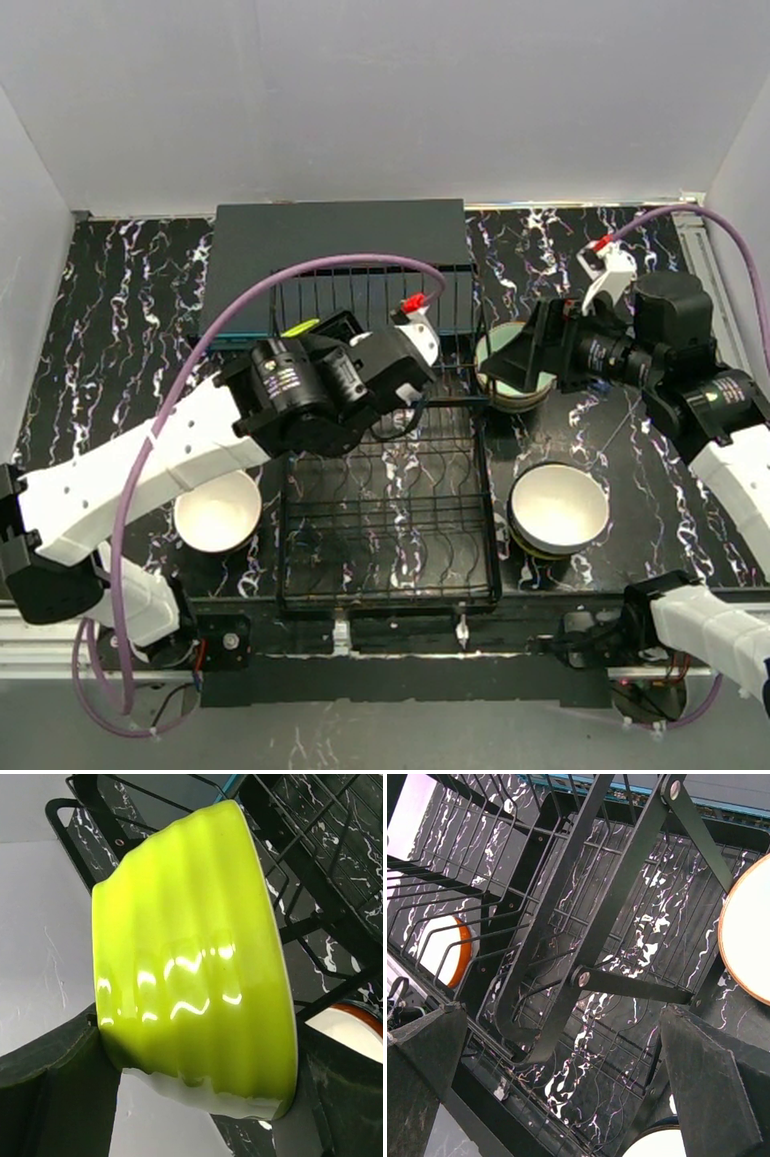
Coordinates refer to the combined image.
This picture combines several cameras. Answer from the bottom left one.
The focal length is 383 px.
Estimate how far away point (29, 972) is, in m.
0.626
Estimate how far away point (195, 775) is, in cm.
43.2
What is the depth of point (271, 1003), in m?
0.088
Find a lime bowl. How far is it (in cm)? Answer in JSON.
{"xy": [193, 959], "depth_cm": 9.3}
